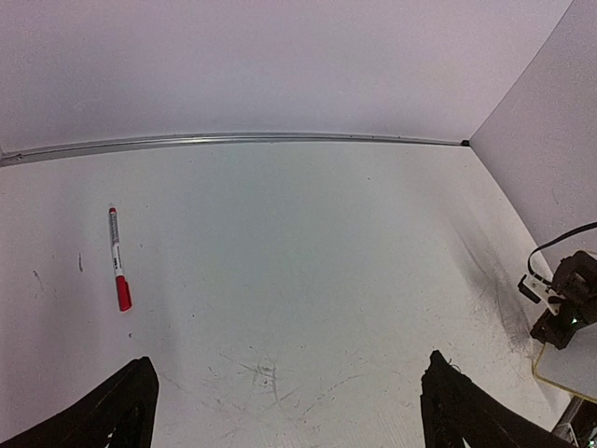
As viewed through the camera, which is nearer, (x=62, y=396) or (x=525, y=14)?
(x=62, y=396)

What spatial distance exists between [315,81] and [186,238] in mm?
346

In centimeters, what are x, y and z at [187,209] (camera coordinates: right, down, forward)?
(-14.2, -1.2, 42.2)

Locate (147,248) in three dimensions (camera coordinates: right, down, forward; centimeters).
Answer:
(-17.9, 3.8, 37.1)

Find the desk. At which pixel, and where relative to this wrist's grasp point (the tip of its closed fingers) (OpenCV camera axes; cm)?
[307,243], offset (2.4, -1.6, 35.6)

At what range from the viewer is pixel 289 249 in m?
0.43

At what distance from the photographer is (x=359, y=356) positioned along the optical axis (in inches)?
14.60

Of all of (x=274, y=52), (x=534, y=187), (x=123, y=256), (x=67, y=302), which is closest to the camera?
(x=67, y=302)

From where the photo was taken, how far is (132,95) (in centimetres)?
42.6

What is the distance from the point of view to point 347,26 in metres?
0.44

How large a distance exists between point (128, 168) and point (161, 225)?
11.7 cm

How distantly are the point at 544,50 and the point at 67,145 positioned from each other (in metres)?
1.09

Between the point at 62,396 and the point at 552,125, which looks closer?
the point at 62,396

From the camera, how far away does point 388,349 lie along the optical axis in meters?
0.39

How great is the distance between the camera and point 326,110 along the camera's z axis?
59.2 cm

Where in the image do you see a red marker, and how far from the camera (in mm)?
(118, 271), 339 mm

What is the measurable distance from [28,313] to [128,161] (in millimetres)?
265

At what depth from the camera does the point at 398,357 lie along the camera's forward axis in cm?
38.4

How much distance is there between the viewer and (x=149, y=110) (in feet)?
1.51
